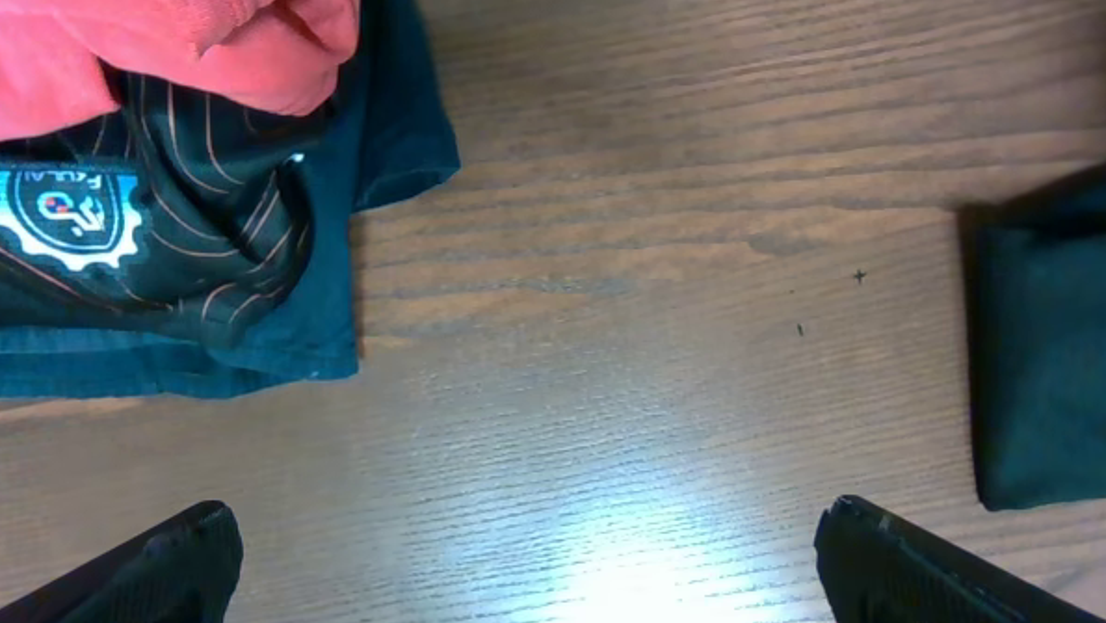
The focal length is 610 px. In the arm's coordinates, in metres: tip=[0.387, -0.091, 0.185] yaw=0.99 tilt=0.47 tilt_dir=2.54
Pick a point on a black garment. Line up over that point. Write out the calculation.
Black garment: pixel (1043, 278)
Going straight down, the gripper lands at: (524, 395)
Error right in the picture ≈ 0.245 m
Error up in the picture ≈ 0.059 m
Picture right, in the arm's axes = (cos(yaw), sin(yaw)) = (cos(0.99), sin(0.99)) = (0.549, 0.836)
Picture up, in the arm's axes = (-sin(yaw), cos(yaw)) = (-0.836, 0.549)
Move = error right × picture right + error up × picture up = 0.245 × (0.549, 0.836) + 0.059 × (-0.836, 0.549) = (0.085, 0.237) m
New position = tip + move = (0.387, -0.091) + (0.085, 0.237) = (0.472, 0.146) m
Distance to move = √(0.085² + 0.237²) = 0.252 m
Lined up before the move (within 0.02 m)? 0.252 ≥ 0.02, so no
